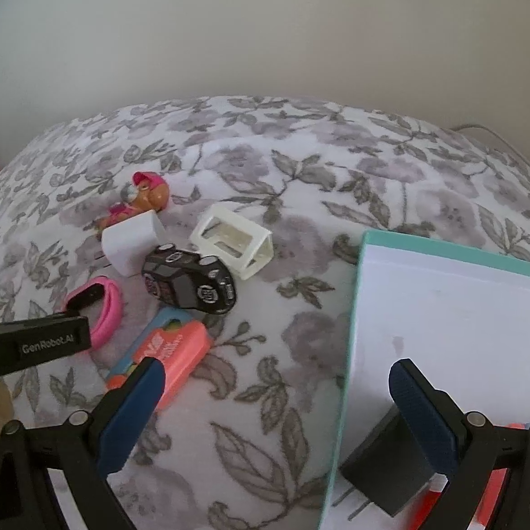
The real-world width of the black toy car is close to 0.03 metres.
Measured from the camera, the black plug adapter is 0.10 metres away.
Measured from the camera, the farther of the coral card pack and the white charger is the white charger.
